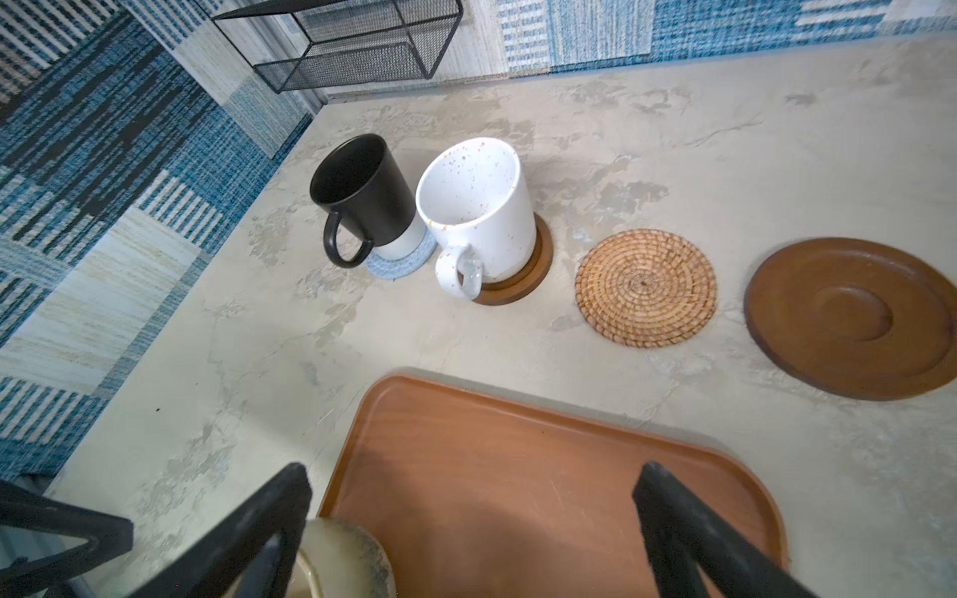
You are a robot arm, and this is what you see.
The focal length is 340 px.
Lining up the fingers on the black mug means moving them 9.0 cm left and 2.9 cm up.
The fingertips would draw level with the tray at column 486, row 487 after a forward move of 10.5 cm.
Measured along the approach axis, the fingertips are short of the rattan coaster at column 646, row 285 by 19.4 cm.
Taken left-right from the claw, the rattan coaster at column 646, row 285 is located 14.9 cm right.
Seen from the wrist camera, the blue-grey coaster at column 384, row 268 is offset from the fingertips by 10.0 cm left.
Measured sideways from the fingers, the position of the brown wooden coaster at column 849, row 308 is 25.8 cm right.
Looking down the gripper's axis, the fingertips are behind the black mug by 25.6 cm.
